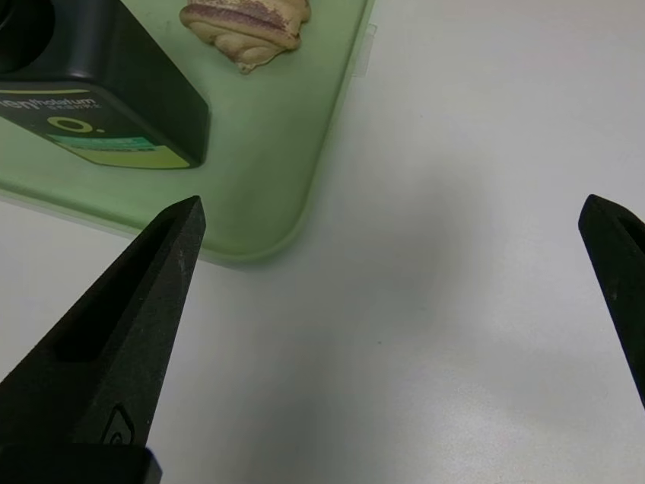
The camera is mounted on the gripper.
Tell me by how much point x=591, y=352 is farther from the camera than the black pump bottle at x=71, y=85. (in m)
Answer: About 0.060m
